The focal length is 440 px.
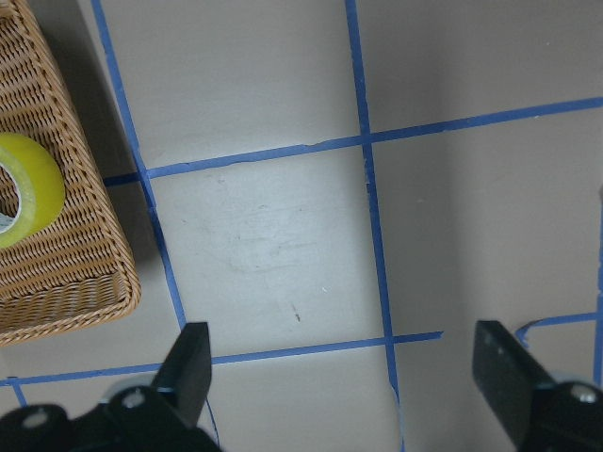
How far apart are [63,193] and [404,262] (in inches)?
14.54

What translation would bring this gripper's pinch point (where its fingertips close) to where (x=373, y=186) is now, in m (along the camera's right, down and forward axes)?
(0.056, -0.078, 0.304)

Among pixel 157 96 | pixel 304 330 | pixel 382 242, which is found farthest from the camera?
pixel 304 330

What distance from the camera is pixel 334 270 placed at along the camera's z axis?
0.49 meters

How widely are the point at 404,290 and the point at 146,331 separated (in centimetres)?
31.0

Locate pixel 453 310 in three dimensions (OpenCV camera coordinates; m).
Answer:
(0.165, 0.098, 0.503)

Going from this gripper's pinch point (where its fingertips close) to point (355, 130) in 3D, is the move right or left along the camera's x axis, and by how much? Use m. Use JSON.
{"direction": "right", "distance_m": 0.035}

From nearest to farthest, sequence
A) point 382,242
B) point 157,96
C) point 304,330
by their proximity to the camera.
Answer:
point 157,96 < point 382,242 < point 304,330

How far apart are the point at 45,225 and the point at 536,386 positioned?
473mm

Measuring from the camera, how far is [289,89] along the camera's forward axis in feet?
1.43

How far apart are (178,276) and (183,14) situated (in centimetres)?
27.5

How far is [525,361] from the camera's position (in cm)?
11.5

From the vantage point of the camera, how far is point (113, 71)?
1.438 feet

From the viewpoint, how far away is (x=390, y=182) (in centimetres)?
46.0

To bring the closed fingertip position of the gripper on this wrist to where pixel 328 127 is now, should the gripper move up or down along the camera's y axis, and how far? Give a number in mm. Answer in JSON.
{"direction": "up", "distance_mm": 137}

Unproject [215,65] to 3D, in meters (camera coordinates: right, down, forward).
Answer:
(-0.092, -0.156, 0.432)

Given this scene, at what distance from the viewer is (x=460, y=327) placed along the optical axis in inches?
20.04

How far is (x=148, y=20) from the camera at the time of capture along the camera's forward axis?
0.42m

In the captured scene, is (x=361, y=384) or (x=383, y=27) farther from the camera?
(x=361, y=384)

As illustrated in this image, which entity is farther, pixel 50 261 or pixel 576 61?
pixel 50 261

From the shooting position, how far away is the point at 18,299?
0.51m

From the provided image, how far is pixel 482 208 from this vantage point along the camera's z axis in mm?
465

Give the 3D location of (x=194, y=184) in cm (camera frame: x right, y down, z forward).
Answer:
(-12.2, -4.3, 47.1)

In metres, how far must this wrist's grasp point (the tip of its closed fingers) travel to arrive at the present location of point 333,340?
0.38

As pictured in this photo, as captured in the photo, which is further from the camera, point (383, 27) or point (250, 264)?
point (250, 264)

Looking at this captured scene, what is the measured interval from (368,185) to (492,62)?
0.17 m

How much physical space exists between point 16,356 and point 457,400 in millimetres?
551
